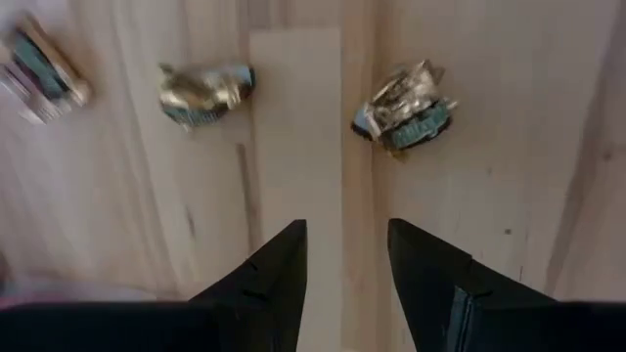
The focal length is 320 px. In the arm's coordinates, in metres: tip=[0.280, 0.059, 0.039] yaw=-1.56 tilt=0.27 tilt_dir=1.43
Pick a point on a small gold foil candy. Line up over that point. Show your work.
Small gold foil candy: pixel (202, 92)
Spot straight below the gripper: (361, 191)
Gap right in the image ≈ -0.069 m
Gap up in the image ≈ 0.046 m
Image right, in the arm's axes = (cos(yaw), sin(yaw)) = (cos(-1.56), sin(-1.56)) = (0.011, -1.000)
Image up, in the arm's axes = (-sin(yaw), cos(yaw)) = (1.000, 0.011)
Move = gap right * image right + gap up * image up = -0.069 * (0.011, -1.000) + 0.046 * (1.000, 0.011) = (0.045, 0.070) m
Goal = tip + move = (0.280, 0.059) + (0.045, 0.070) = (0.325, 0.129) m
Distance to move = sqrt(0.045^2 + 0.070^2) = 0.083 m
Lined up before moving (within 0.02 m)? 0.083 >= 0.02, so no
